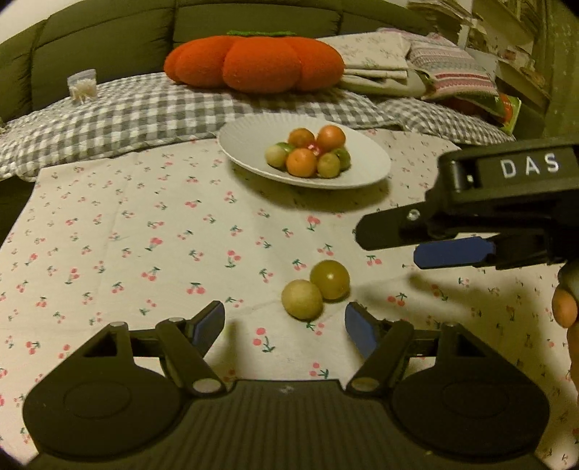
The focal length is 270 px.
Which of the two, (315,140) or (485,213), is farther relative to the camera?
(315,140)

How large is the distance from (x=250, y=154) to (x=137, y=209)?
5.68 inches

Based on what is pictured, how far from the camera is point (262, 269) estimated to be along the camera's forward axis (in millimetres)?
208

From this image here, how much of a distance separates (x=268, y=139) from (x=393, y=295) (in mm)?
257

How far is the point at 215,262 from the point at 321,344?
106 millimetres

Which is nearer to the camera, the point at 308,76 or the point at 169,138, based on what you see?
the point at 169,138

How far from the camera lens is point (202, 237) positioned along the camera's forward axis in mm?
232

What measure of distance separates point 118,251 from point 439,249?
257 mm

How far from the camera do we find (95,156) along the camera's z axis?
1.055ft

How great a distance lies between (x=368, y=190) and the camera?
30.8 centimetres

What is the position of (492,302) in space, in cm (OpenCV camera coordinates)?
(19.2, 5.5, 19.2)

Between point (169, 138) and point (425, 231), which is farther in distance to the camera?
point (169, 138)

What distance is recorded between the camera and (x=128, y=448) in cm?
3.4

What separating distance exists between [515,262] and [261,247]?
7.47 inches

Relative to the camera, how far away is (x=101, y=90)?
52.2 centimetres

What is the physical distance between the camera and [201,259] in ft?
0.701

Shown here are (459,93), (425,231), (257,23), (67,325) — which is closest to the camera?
(425,231)

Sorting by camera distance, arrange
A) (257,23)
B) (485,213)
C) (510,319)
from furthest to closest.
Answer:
1. (257,23)
2. (510,319)
3. (485,213)

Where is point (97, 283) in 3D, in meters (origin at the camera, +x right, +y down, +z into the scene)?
(-0.156, 0.034, 0.182)

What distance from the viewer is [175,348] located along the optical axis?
0.254ft

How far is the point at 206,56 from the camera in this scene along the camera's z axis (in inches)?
13.55

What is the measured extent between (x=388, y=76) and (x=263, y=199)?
1.757 feet

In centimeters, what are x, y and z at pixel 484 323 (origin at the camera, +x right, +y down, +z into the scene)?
(16.8, 6.9, 17.6)
